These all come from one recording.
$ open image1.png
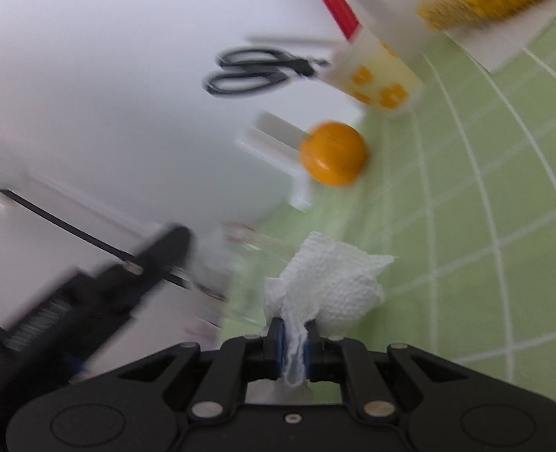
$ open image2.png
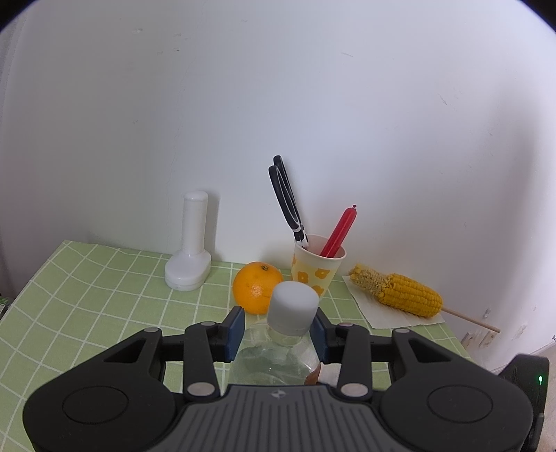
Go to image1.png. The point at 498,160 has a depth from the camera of 117 mm.
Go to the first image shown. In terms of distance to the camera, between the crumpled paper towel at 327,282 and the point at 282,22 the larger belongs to the point at 282,22.
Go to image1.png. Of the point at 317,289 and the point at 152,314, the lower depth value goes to the point at 317,289.
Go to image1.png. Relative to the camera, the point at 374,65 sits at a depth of 196 mm.
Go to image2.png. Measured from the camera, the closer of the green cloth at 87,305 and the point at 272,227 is the green cloth at 87,305.
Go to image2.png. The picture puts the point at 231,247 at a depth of 402 mm.
